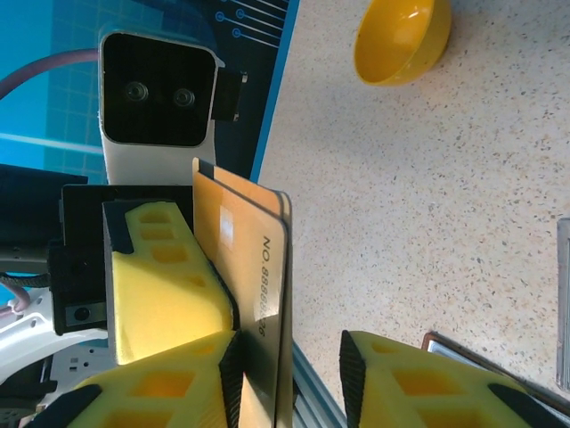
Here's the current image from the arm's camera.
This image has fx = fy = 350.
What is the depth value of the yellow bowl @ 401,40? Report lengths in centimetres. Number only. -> 38.6
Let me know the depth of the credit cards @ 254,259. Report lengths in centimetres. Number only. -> 7.7
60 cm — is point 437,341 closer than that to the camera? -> yes
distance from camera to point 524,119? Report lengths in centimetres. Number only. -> 28.2
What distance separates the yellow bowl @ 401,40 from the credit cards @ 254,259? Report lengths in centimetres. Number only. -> 39.6
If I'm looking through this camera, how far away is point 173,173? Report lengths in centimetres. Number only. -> 16.2
